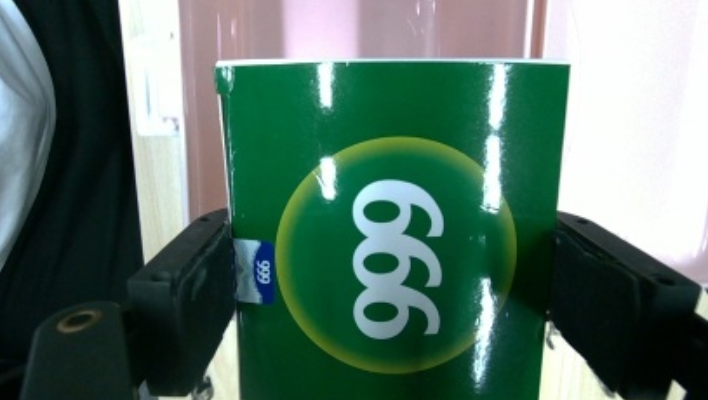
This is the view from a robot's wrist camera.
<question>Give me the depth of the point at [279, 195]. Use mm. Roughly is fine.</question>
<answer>roughly 72 millimetres</answer>
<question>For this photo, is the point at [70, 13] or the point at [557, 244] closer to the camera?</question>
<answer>the point at [557, 244]</answer>
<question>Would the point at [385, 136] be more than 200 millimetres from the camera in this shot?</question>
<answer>no</answer>
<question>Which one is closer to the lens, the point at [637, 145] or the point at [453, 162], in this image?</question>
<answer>the point at [453, 162]</answer>
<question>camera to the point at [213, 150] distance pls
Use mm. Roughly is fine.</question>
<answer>roughly 209 millimetres</answer>
